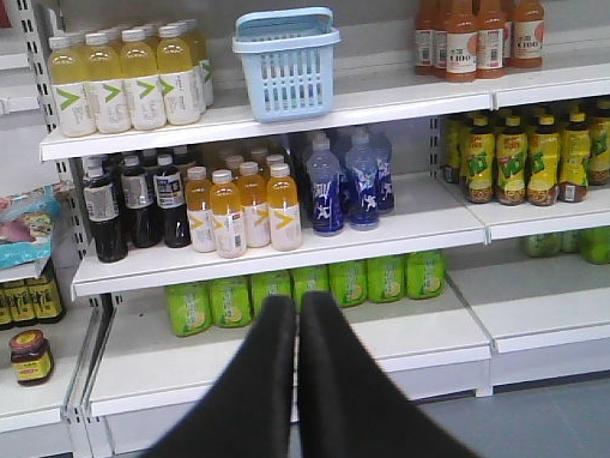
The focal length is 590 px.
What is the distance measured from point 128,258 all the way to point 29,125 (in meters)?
0.428

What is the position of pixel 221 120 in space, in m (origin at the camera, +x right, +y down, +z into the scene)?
(-0.166, -0.214, 1.157)

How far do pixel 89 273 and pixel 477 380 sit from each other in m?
0.900

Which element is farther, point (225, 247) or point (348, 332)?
point (225, 247)

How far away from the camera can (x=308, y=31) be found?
1221mm

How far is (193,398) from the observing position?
130.7 cm

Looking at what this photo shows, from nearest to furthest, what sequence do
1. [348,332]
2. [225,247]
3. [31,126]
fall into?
1. [348,332]
2. [225,247]
3. [31,126]

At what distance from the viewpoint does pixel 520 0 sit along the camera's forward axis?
132.5 cm

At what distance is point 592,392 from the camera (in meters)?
1.398

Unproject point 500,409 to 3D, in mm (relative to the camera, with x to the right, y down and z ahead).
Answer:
(437, 402, 1374)

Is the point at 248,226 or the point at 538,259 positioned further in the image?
the point at 538,259

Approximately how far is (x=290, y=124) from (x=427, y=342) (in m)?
0.606

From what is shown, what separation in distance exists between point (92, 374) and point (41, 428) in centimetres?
14.3

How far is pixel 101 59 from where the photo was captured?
3.483 ft

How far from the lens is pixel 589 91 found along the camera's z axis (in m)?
1.196

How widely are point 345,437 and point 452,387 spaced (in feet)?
4.656

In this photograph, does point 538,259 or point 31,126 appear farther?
point 538,259

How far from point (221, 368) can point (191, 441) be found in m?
1.318

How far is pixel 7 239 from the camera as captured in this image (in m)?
1.212

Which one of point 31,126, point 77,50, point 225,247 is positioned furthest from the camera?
point 31,126

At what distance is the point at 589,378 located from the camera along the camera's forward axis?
144.0 cm

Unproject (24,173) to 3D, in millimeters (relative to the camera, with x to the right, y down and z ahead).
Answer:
(-691, -137, 1455)

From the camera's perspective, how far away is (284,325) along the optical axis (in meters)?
0.101
